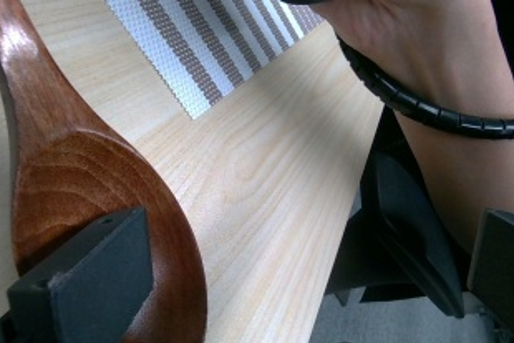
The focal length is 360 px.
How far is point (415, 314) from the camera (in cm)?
190.7
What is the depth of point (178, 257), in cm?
9.2
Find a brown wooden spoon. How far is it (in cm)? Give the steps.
Location: (83, 178)
Edge pixels: (12, 235), (127, 142)
Size in the image = √((127 - 12)² + (235 - 142)²) = 148 px
Physical size ≈ 2.9 cm
Depth = focal length × physical size / size in the image = 360 × 2.9 / 148 = 7.1 cm
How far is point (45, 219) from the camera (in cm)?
6.8
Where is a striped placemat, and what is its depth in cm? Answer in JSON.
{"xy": [209, 40], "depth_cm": 16.2}
